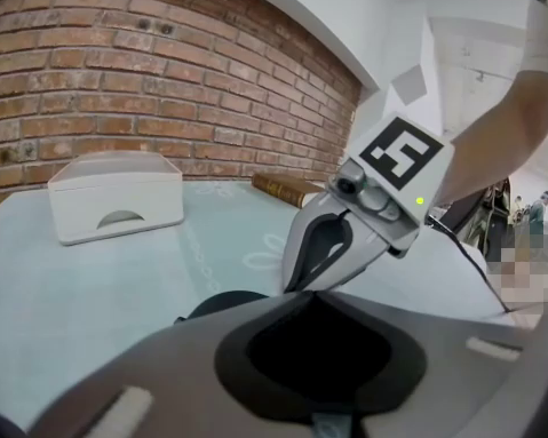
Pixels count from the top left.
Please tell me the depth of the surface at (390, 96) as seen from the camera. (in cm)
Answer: 74.0 centimetres
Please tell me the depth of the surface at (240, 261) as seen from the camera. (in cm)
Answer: 23.0 centimetres
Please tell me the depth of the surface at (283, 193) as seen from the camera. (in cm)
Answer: 47.9 centimetres
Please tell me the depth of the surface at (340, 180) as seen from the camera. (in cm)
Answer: 13.5 centimetres
